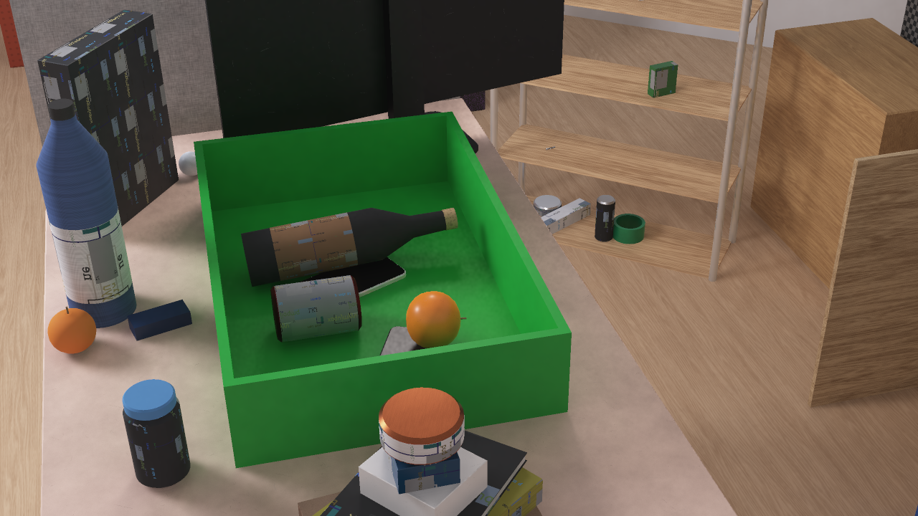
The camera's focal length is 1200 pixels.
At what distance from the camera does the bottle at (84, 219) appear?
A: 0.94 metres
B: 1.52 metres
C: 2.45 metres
B
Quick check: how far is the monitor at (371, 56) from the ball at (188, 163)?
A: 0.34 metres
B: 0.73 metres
A
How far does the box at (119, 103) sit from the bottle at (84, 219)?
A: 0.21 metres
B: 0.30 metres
B
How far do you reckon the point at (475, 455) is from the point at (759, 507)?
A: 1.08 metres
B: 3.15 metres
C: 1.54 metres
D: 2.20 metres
C
